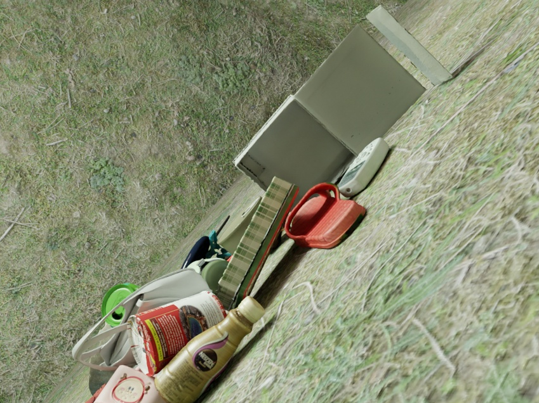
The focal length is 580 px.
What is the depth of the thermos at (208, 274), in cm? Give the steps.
Opposite edges: (190, 263), (218, 289)
Real size parallel to the image plane ≈ 7.4 cm
Size in the image = √((218 − 190)² + (289 − 263)²) = 38 px
Distance = focal length × real size ÷ size in the image = 580 × 7.4 ÷ 38 = 112.9 cm
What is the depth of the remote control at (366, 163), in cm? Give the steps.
Opposite edges: (383, 138), (343, 196)
Real size parallel to the image plane ≈ 10.8 cm
Size in the image = √((383 − 343)² + (196 − 138)²) = 70 px
Distance = focal length × real size ÷ size in the image = 580 × 10.8 ÷ 70 = 89.5 cm
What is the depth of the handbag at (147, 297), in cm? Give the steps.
Opposite edges: (88, 366), (191, 268)
Real size parallel to the image plane ≈ 22.0 cm
Size in the image = √((191 − 88)² + (366 − 268)²) = 142 px
Distance = focal length × real size ÷ size in the image = 580 × 22.0 ÷ 142 = 89.9 cm
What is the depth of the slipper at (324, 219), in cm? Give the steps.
Opposite edges: (335, 185), (289, 238)
Real size parallel to the image plane ≈ 10.4 cm
Size in the image = √((335 − 289)² + (238 − 185)²) = 70 px
Distance = focal length × real size ÷ size in the image = 580 × 10.4 ÷ 70 = 86.2 cm
